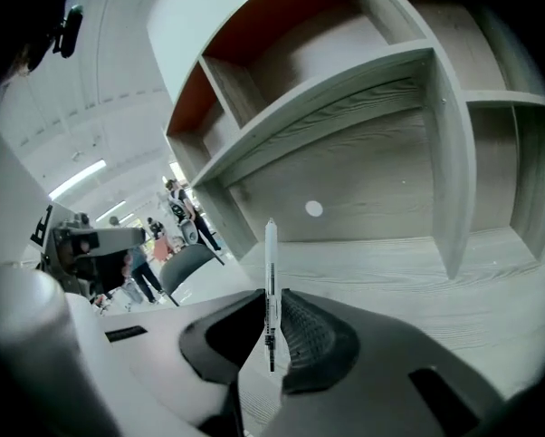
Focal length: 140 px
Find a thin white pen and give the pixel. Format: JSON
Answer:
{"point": [271, 267]}
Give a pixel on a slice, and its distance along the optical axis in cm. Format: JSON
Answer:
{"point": null, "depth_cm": null}
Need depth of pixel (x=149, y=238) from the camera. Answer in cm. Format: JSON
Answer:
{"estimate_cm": 330.2}
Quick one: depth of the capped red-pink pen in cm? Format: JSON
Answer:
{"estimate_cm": null}
